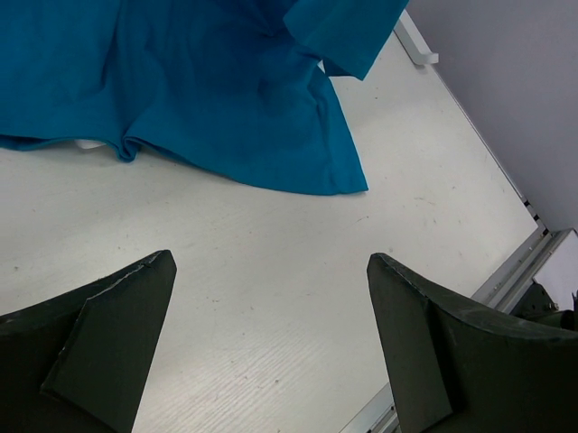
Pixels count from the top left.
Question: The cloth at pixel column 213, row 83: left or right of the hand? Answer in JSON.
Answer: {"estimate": "left"}

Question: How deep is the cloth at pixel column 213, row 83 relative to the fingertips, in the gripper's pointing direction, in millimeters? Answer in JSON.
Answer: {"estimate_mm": 273}

